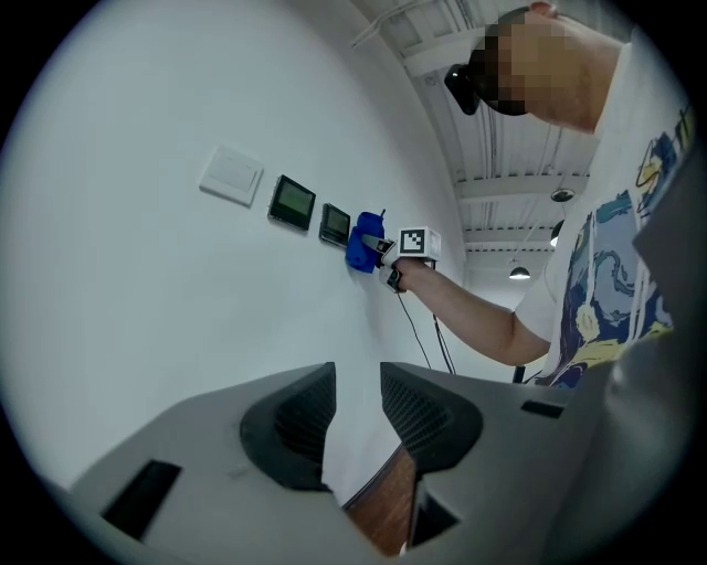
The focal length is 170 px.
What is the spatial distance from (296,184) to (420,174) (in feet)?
3.581

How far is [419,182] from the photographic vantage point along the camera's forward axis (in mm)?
992

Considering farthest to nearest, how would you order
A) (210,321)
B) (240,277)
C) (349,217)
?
(349,217), (240,277), (210,321)

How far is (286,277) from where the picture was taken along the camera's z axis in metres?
0.297

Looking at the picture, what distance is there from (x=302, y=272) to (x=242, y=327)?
0.491 ft

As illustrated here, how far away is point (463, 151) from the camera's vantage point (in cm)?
154.0

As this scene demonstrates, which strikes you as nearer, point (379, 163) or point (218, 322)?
point (218, 322)

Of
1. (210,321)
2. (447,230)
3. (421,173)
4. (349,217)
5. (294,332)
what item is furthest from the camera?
(447,230)

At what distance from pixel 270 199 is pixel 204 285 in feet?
0.595

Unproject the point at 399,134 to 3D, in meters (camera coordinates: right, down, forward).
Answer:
(0.255, -0.850, 0.757)

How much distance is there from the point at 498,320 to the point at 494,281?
20.422 feet

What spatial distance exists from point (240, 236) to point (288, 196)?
4.66 inches

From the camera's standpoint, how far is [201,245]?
0.185 m

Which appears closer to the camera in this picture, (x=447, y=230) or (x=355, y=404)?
(x=355, y=404)

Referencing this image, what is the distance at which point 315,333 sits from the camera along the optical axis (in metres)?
0.347

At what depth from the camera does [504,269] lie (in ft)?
14.365

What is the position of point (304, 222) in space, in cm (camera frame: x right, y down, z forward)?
(-10.1, -11.8, 31.4)

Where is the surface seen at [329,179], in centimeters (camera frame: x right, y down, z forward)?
(-6.3, -25.5, 37.5)

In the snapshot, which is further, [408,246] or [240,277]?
[408,246]

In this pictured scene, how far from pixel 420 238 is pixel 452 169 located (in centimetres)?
251.6

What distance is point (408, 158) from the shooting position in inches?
33.23

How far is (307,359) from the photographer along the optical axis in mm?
330

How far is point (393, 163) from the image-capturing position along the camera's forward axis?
26.61 inches
